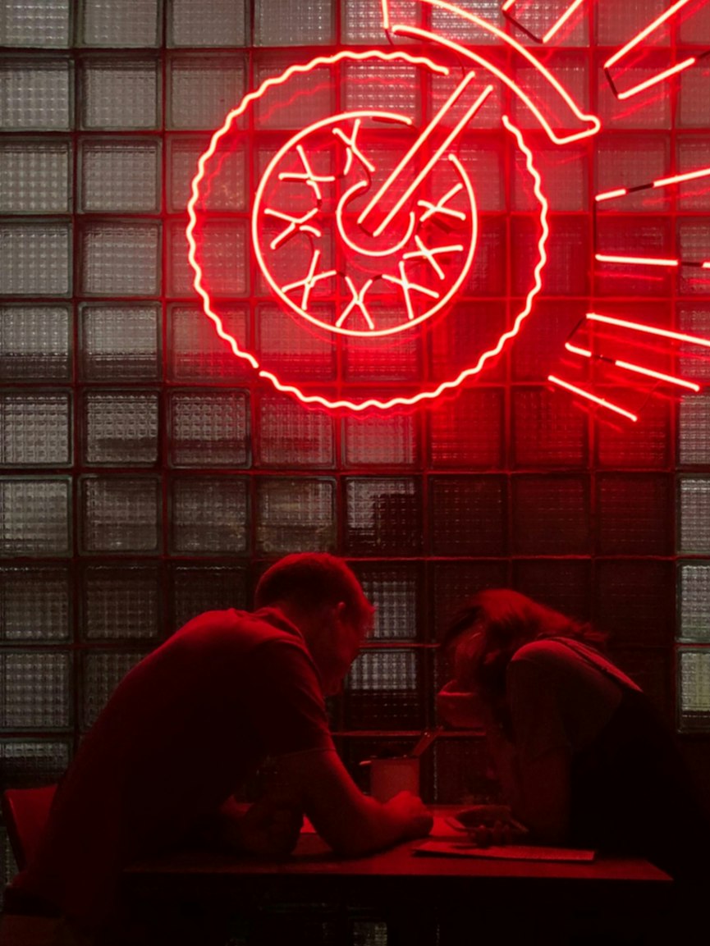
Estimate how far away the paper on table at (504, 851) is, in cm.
247.3
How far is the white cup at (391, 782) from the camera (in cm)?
309.6
